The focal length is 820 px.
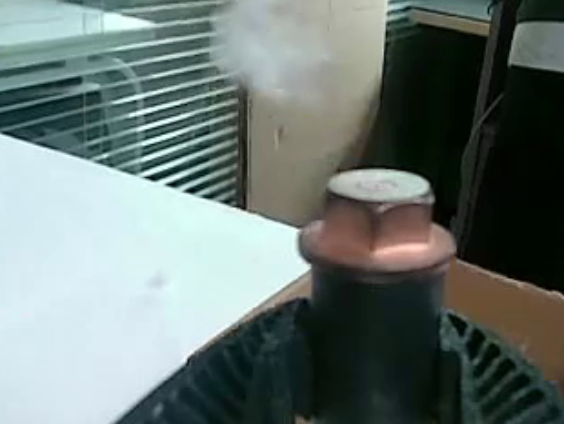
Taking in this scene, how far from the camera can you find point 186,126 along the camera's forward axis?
109.8 centimetres

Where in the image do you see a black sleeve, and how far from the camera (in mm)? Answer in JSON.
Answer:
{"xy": [375, 379], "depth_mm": 125}

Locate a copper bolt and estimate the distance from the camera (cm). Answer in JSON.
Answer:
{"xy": [379, 226], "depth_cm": 11.7}

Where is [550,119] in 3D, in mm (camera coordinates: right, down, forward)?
(270, -94, 801)

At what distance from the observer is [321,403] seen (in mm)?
132

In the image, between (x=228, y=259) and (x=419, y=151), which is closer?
(x=228, y=259)

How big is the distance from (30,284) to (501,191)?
563 mm

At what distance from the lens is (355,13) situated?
1.317 metres

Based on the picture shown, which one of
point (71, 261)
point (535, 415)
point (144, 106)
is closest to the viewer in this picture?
point (535, 415)

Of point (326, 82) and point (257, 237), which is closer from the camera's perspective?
point (257, 237)

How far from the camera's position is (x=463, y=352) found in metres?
0.121

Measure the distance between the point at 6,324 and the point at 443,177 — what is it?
1434 millimetres

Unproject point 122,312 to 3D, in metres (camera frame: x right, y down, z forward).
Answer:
(-0.084, 0.054, 0.457)

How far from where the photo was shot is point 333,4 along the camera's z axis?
49.42 inches

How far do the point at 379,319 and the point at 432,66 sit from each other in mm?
1552

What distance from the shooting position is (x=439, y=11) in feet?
4.823

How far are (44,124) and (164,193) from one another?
1.434 feet

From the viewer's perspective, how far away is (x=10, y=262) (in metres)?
0.500

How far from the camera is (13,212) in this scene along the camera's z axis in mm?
563
